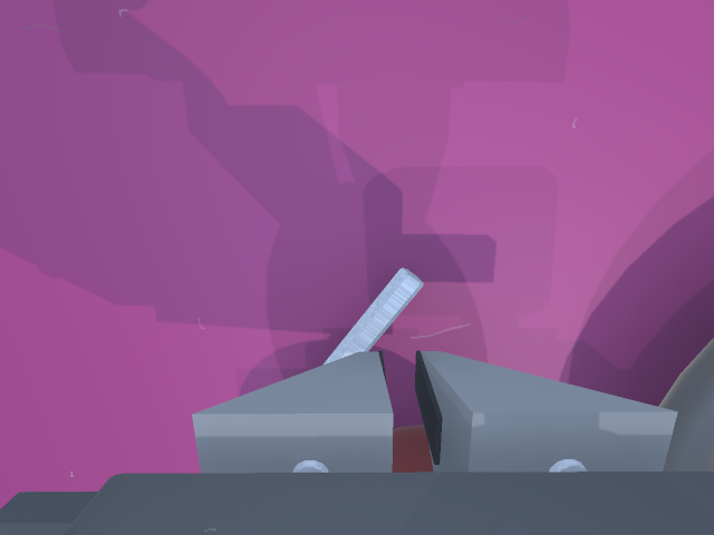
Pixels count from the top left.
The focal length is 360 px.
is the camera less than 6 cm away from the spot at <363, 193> no
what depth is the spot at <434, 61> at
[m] 0.094 m
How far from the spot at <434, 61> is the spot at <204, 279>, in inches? 3.6 in
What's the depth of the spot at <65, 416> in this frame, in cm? 12.8 cm
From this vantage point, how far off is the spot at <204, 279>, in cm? 11.3 cm
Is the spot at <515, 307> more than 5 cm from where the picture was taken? yes
